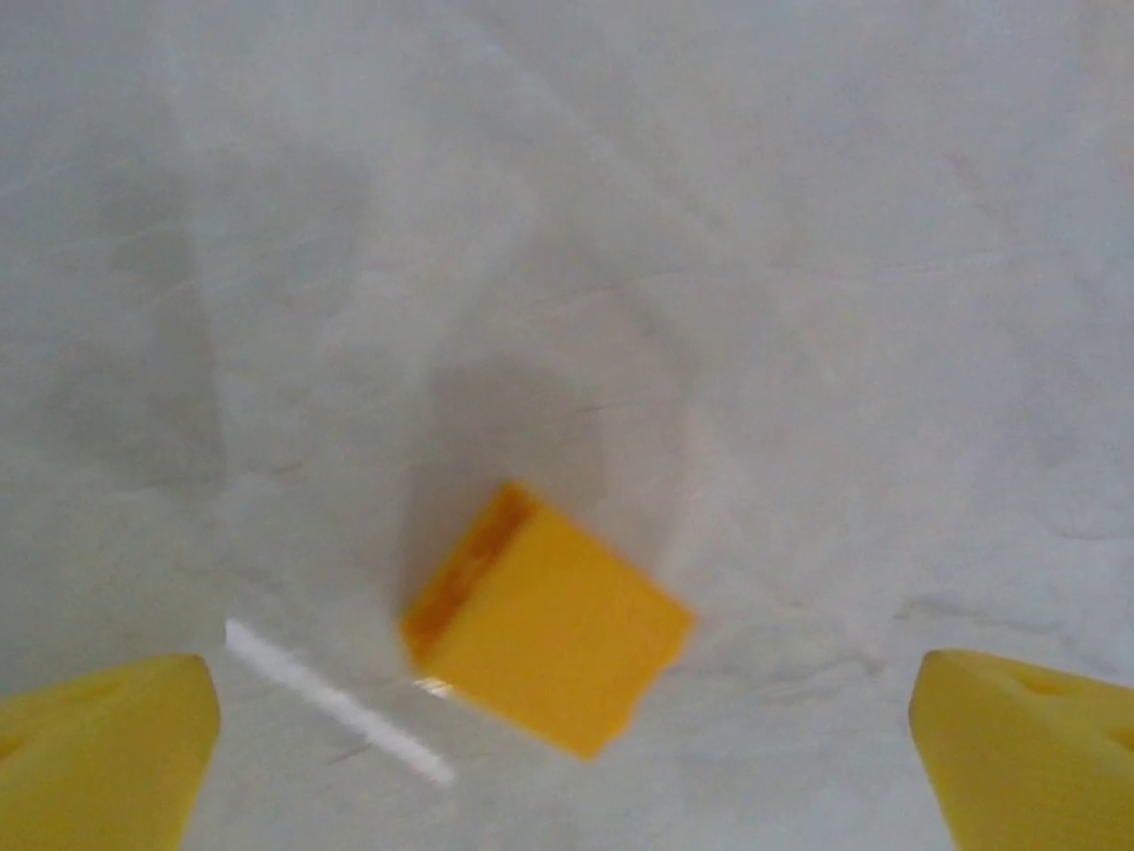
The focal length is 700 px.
Does the loose yellow lego at (546, 621) surpass 8.4 centimetres in width? Reply YES or NO.
Answer:
NO.
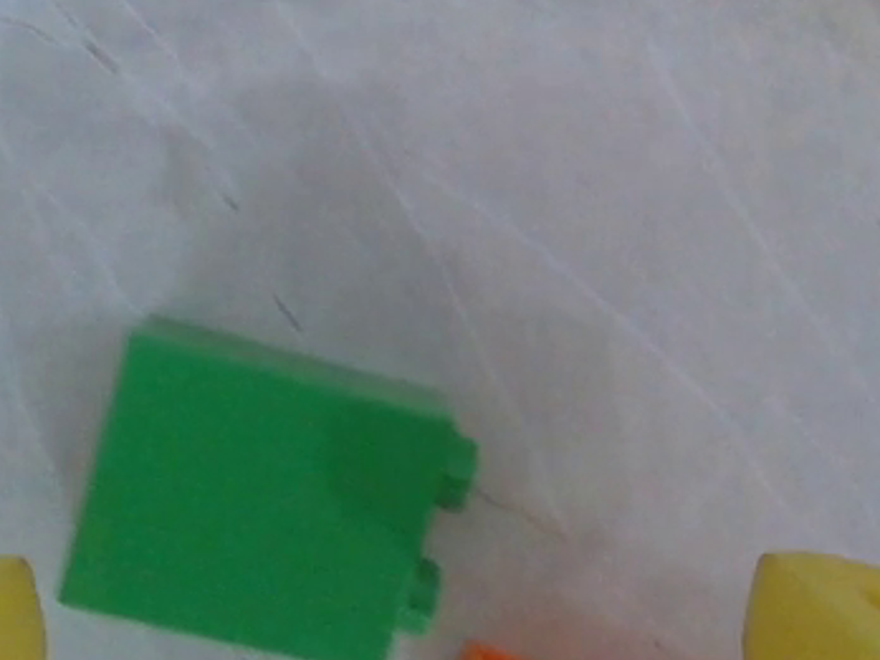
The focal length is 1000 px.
Does the green lego at (261, 496) surpass 6 centimetres in width? Reply YES or NO.
Answer:
NO.
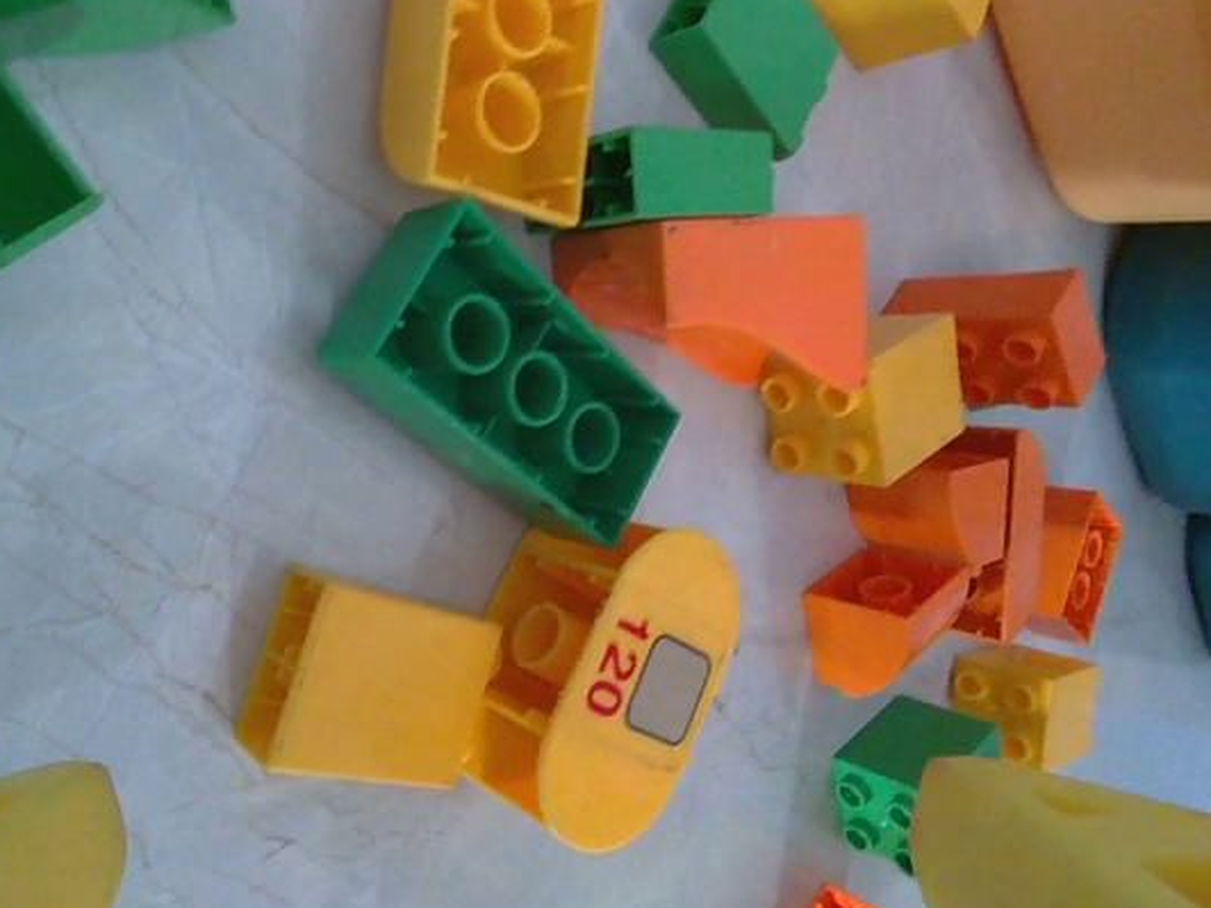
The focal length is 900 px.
Does the yellow brick at (372, 683) surpass 2 centimetres in width? Reply YES or NO.
Answer:
YES.
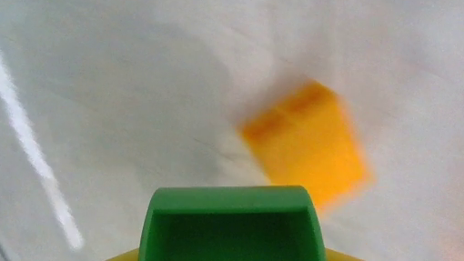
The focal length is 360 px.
Does the blurred yellow brick at (307, 142) surpass 5 centimetres in width? Reply YES or NO.
Answer:
NO.
